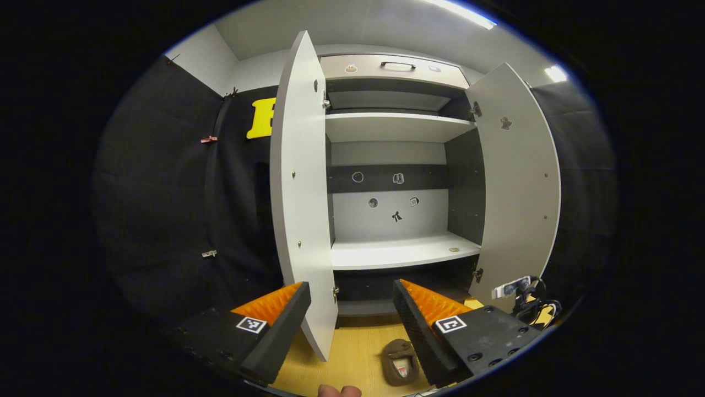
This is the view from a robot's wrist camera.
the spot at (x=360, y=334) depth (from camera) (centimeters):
44.4
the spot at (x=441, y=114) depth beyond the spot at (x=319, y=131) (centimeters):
27.4
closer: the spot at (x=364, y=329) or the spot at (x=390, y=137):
spot at (x=364, y=329)
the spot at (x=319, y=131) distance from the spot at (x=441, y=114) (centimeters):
61.3
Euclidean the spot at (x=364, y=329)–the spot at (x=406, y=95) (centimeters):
99.5
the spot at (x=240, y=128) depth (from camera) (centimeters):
79.6
